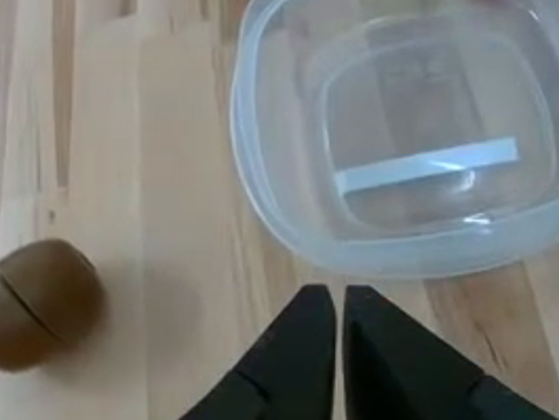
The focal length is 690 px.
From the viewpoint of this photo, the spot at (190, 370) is 31.8 centimetres away.
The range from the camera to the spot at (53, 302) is 30.5 centimetres.
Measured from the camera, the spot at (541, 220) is 28.2 centimetres away.
